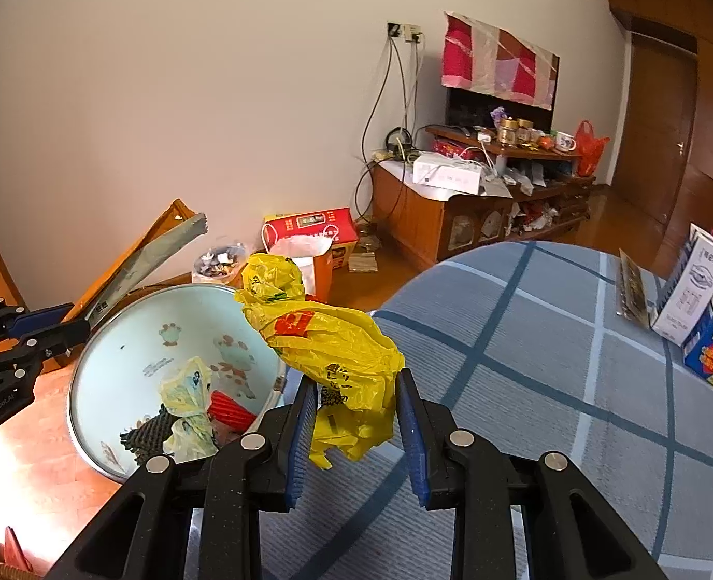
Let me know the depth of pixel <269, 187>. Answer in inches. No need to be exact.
49 in
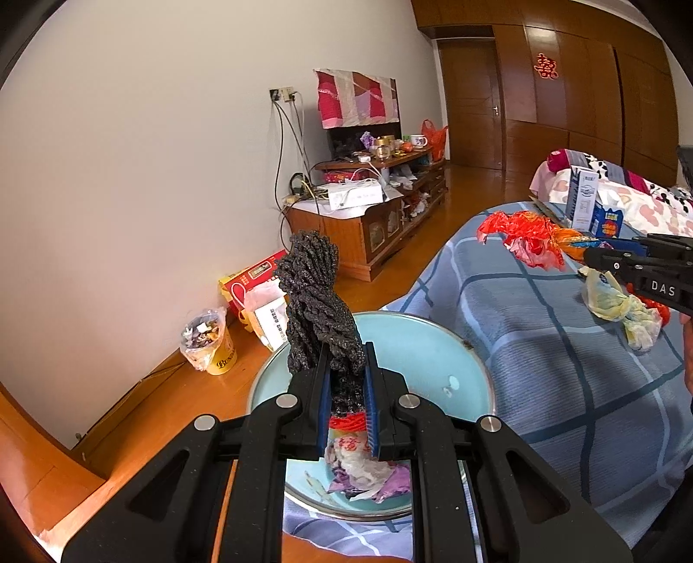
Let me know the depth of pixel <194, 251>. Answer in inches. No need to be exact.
41 in
